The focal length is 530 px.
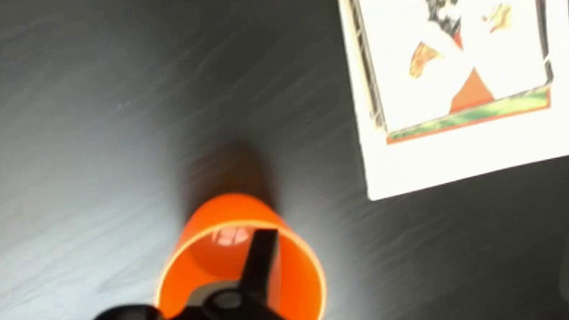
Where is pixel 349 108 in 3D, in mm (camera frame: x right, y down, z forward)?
(39, -30, 313)

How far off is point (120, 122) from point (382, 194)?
0.156 meters

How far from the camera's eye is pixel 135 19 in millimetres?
286

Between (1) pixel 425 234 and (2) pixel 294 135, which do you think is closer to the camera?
(2) pixel 294 135

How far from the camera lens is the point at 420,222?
1.101 ft

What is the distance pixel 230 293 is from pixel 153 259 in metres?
0.213

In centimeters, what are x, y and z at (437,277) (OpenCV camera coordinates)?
(10.3, 7.9, 34.6)

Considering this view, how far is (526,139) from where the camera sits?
0.318 meters

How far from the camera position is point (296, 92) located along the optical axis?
0.306m

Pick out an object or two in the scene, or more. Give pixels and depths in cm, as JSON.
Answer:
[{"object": "cup", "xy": [230, 211], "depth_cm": 27.0}]

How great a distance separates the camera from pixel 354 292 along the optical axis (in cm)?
34.0

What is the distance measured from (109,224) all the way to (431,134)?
0.195 meters

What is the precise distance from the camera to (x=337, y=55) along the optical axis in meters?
0.304

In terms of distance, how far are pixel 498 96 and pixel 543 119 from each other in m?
0.035

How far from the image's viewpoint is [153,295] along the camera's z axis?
0.322 metres

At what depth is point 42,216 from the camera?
11.92 inches

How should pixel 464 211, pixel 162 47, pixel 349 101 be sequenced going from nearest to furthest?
pixel 162 47 < pixel 349 101 < pixel 464 211

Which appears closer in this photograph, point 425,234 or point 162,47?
point 162,47
